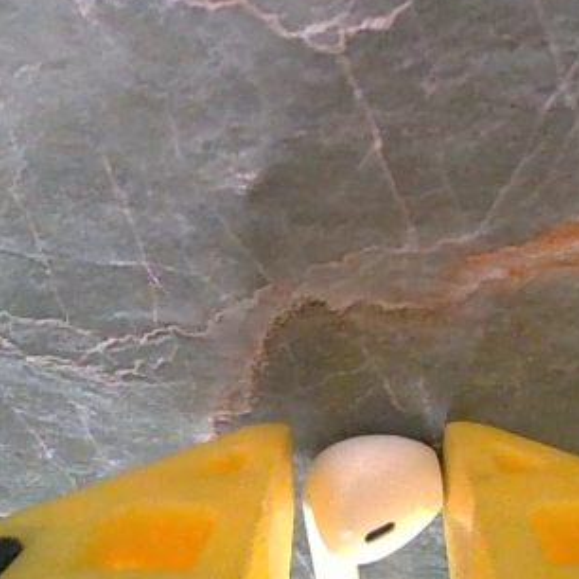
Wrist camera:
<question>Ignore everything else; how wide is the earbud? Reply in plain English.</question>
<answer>The estimated width of the earbud is 0.015 m.</answer>
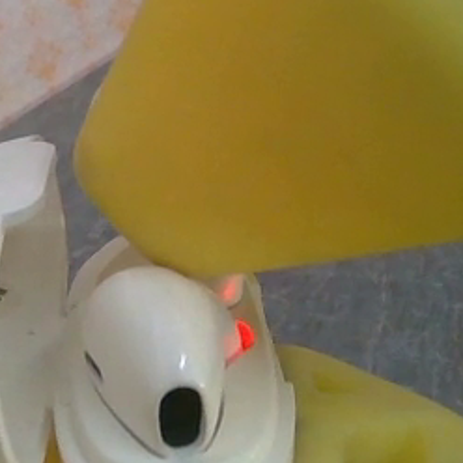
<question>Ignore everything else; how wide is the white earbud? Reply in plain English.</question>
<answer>The estimated width of the white earbud is 0.012 m.</answer>
